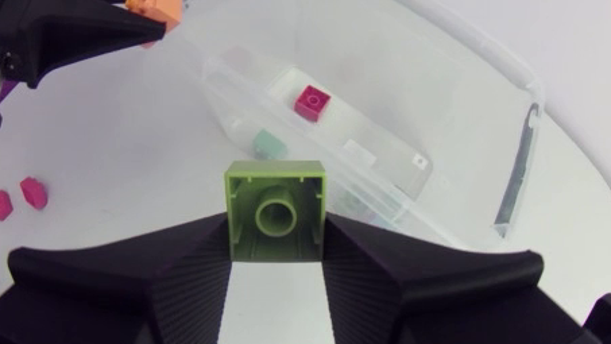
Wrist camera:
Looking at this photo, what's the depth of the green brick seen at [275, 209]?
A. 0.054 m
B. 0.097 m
B
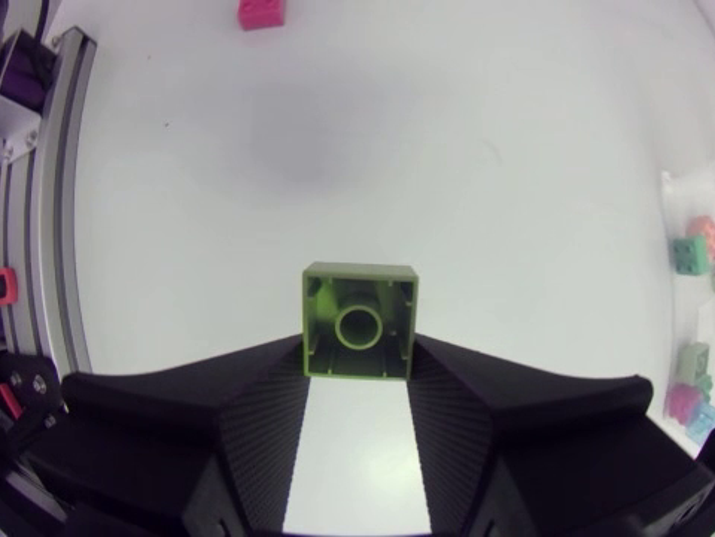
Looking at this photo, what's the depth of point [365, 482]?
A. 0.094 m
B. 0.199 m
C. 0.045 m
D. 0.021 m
B
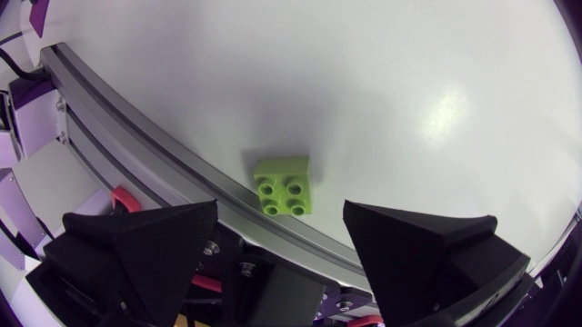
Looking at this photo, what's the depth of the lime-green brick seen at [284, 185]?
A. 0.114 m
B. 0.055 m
A
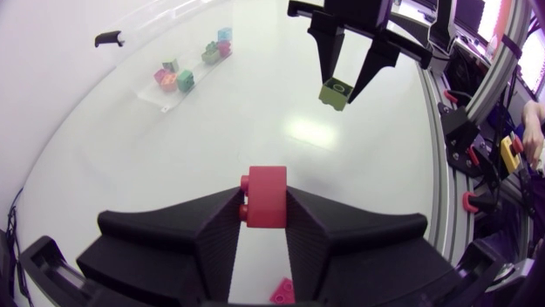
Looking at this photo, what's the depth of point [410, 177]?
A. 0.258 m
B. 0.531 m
A
